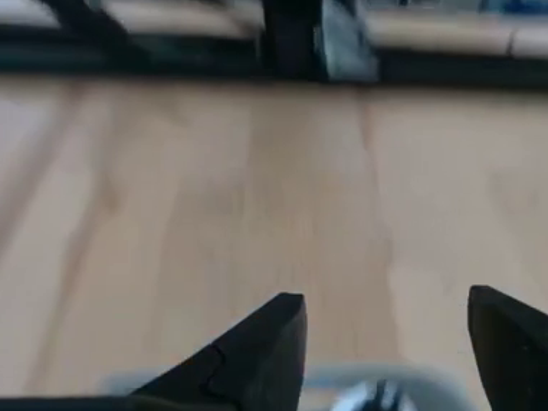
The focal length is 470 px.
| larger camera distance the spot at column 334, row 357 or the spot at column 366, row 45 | The spot at column 366, row 45. |
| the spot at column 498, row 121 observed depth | 40.3 centimeters. |
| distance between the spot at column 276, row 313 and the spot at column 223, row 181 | 26.5 centimeters. |
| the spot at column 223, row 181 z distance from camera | 34.8 centimeters. |
